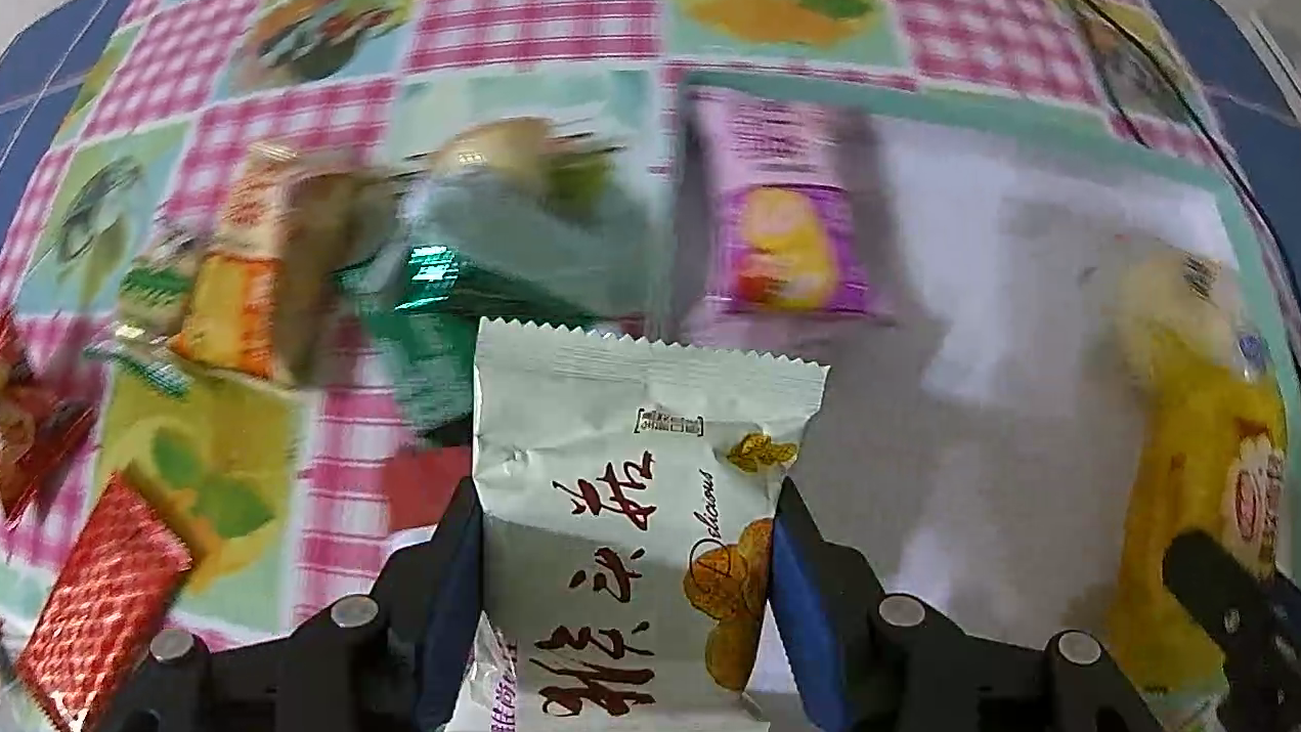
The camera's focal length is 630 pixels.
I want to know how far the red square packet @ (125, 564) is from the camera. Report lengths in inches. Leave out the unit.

6.7

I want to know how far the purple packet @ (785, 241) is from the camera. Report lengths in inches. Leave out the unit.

7.0

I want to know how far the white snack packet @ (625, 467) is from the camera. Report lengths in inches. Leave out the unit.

4.1

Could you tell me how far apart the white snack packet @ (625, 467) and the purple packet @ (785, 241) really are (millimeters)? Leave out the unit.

100

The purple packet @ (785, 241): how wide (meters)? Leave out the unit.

0.043

